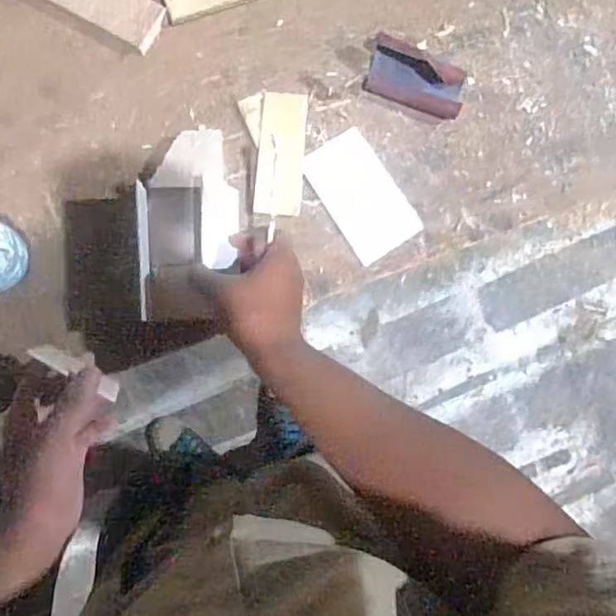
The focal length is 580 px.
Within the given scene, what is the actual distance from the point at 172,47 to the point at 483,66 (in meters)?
0.33

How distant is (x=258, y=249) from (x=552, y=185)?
0.33 metres

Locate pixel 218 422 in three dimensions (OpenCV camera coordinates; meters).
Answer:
(-0.207, 0.259, 1.342)

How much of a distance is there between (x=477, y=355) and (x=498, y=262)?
228 mm

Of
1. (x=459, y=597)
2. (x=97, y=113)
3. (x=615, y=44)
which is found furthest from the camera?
(x=615, y=44)

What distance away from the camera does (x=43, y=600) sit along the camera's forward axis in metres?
0.41

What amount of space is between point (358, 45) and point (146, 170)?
0.861ft

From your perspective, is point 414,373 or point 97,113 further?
point 414,373

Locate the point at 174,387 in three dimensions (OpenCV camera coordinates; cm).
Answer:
(-30.7, 17.7, 133.3)

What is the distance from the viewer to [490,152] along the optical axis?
24.20 inches

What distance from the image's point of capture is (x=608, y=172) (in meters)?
0.62

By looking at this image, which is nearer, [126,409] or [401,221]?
[401,221]

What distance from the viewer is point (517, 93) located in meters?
0.62

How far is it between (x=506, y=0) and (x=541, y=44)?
0.202ft

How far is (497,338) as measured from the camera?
141.1 centimetres

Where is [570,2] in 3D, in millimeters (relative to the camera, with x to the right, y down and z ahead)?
(286, -334, 630)

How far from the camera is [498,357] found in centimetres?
140.9

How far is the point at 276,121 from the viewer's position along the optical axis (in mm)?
585

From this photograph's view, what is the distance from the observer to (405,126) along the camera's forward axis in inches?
23.85

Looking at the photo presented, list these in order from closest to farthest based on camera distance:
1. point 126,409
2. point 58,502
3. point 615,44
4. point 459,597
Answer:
point 459,597 < point 58,502 < point 615,44 < point 126,409

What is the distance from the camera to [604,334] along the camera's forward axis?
1.43 m

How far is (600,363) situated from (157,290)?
121.9 cm

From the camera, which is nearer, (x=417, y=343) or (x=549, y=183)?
(x=549, y=183)
